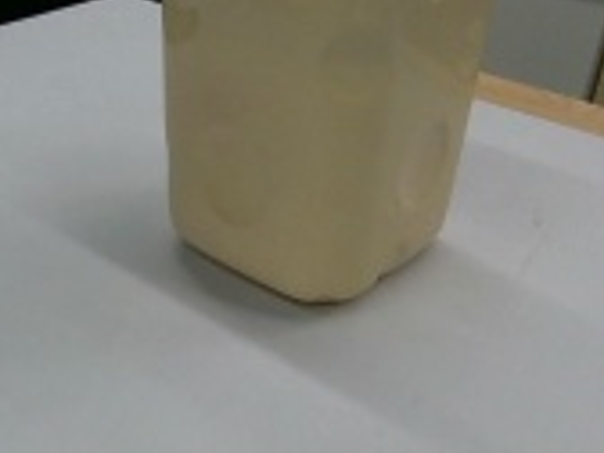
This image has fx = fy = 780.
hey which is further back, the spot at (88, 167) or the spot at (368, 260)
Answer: The spot at (88, 167).
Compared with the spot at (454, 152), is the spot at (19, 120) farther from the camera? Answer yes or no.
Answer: Yes.
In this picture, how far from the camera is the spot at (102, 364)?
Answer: Approx. 22.9 centimetres.
